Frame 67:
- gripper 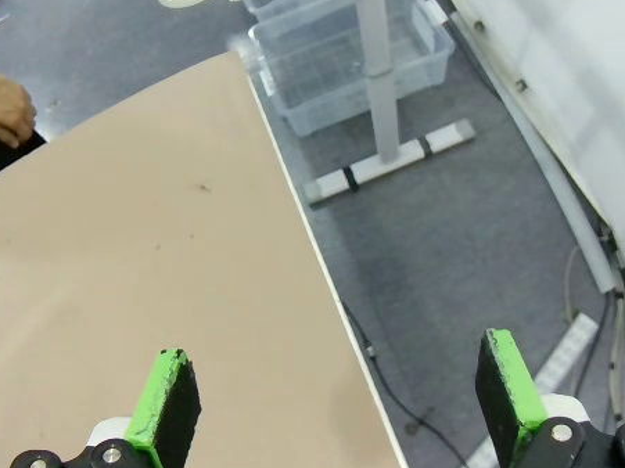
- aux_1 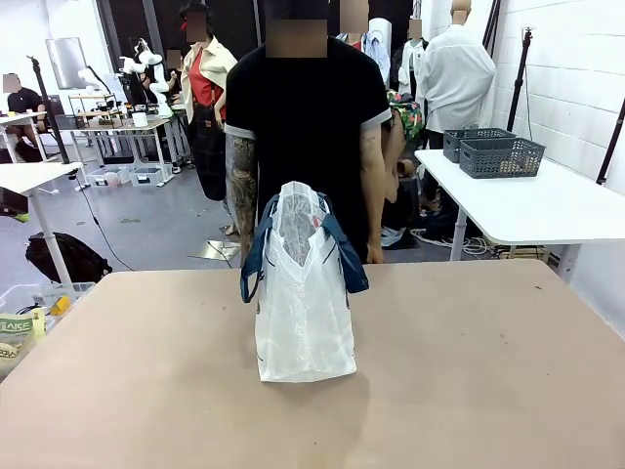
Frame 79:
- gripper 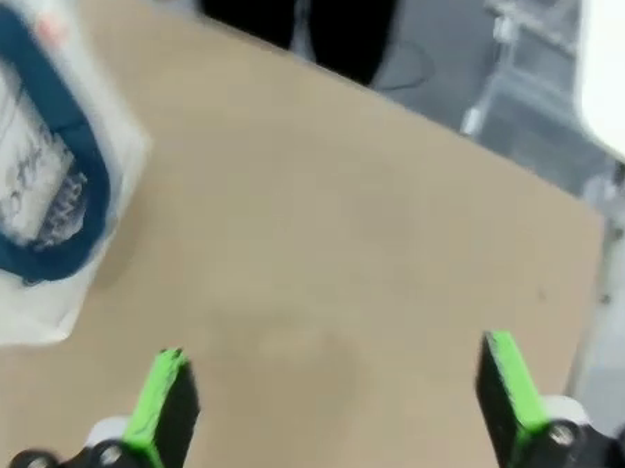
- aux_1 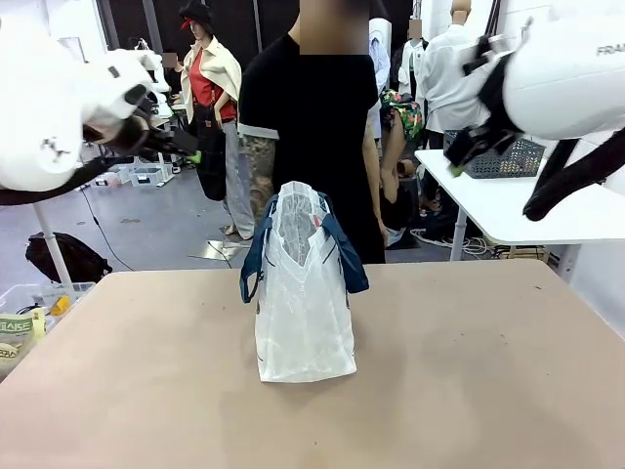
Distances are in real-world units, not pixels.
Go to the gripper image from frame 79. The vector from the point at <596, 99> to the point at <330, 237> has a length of 0.459 meters.
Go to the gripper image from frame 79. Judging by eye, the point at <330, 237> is 0.535 meters from the camera.
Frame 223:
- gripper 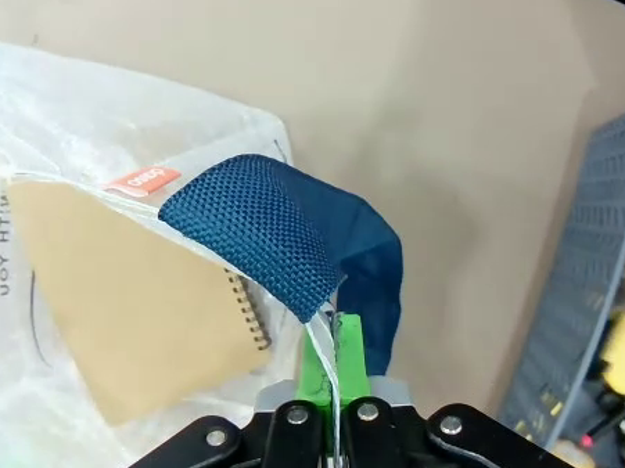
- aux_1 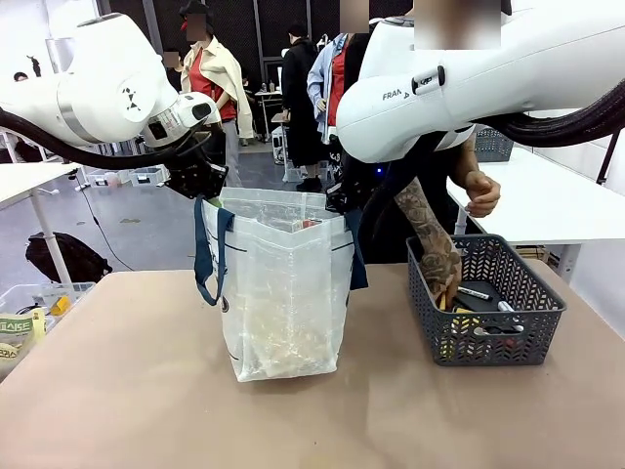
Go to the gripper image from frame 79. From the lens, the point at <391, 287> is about 0.531 meters away.
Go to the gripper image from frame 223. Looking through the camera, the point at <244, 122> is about 0.366 meters away.
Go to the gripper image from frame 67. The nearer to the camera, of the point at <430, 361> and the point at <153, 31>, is the point at <430, 361>.
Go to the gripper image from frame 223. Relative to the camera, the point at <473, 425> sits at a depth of 0.094 meters.
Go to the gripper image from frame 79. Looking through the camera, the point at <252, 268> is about 0.513 meters away.
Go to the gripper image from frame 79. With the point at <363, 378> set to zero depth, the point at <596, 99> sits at 0.138 meters.
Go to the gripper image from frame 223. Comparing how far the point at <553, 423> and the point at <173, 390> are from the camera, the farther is the point at <173, 390>.
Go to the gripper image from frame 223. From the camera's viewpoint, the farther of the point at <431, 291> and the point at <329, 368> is the point at <431, 291>.
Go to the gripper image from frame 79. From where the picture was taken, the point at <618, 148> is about 0.630 meters away.
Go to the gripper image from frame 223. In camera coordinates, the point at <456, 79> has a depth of 0.353 meters.
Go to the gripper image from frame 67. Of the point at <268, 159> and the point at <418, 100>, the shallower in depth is the point at <268, 159>.
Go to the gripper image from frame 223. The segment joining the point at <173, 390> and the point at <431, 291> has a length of 0.209 meters.
